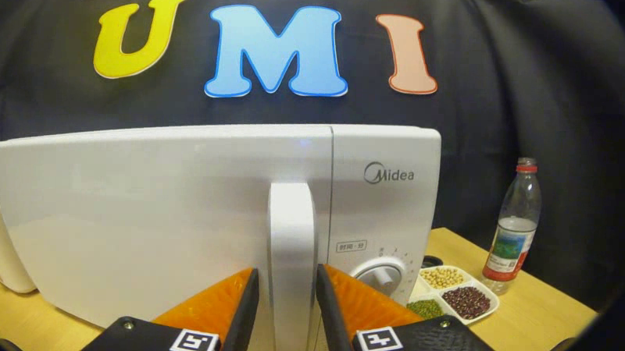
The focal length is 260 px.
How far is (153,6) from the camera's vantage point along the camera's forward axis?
1.530 ft

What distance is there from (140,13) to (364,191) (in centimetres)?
81.8

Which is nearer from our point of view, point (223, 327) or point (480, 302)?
point (223, 327)

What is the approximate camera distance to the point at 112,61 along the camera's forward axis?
469mm

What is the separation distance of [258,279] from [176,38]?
671 mm

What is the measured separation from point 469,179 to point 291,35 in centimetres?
65.1

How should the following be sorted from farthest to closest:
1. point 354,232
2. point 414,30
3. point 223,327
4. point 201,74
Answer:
point 414,30 → point 201,74 → point 354,232 → point 223,327

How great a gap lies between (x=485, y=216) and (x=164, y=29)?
1099 millimetres

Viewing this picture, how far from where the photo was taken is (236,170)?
0.121 m

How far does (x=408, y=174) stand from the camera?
0.444 ft

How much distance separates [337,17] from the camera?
55.5cm

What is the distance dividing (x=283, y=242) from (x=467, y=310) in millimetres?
273

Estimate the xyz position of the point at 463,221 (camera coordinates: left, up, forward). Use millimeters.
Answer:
(-445, -155, 648)

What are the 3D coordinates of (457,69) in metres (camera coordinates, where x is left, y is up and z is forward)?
(-0.440, 0.351, 0.612)

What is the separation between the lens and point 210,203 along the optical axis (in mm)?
122

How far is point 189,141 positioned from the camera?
0.374 feet

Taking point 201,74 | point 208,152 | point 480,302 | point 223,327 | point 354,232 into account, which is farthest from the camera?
point 201,74

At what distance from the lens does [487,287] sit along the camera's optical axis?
0.252 meters

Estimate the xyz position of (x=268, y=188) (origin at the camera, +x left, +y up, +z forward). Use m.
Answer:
(0.022, -0.007, 0.125)

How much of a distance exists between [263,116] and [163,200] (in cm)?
47.3

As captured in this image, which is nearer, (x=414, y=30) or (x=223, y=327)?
(x=223, y=327)

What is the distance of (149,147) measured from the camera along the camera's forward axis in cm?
11.1

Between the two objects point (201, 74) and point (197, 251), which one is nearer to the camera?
point (197, 251)
